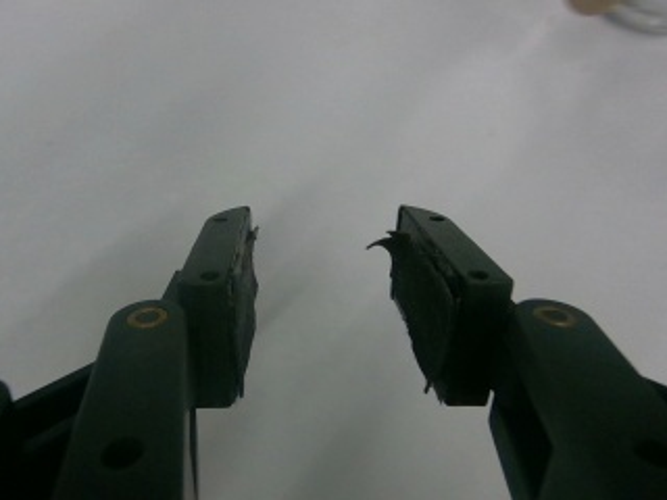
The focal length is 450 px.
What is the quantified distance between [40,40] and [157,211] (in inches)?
2.45

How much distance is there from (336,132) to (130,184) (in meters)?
0.068

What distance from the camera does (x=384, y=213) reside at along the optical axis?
0.154 meters

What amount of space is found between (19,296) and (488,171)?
15.6cm

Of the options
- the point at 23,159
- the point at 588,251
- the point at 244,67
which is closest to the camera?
the point at 23,159

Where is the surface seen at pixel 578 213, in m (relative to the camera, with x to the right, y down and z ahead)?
(0.090, -0.014, 0.176)

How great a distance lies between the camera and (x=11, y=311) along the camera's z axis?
117mm

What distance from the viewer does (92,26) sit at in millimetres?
132

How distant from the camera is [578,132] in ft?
0.590

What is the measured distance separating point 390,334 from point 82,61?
5.05 inches

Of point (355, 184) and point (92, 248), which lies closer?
point (92, 248)

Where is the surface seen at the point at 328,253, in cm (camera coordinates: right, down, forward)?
(-0.2, 0.1, 14.6)

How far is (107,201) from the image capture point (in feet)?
0.420

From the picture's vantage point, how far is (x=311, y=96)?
0.492ft

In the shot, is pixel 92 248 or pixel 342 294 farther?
pixel 342 294

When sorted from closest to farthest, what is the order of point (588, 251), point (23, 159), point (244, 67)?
point (23, 159)
point (244, 67)
point (588, 251)

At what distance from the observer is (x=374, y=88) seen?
0.157 m

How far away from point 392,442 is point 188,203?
99mm

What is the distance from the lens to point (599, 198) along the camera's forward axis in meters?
0.179

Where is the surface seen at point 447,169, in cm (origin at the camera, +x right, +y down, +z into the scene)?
(3.9, -2.8, 16.2)

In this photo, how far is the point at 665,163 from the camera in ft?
0.622

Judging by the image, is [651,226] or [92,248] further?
[651,226]

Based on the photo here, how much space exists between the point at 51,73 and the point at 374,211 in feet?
0.355
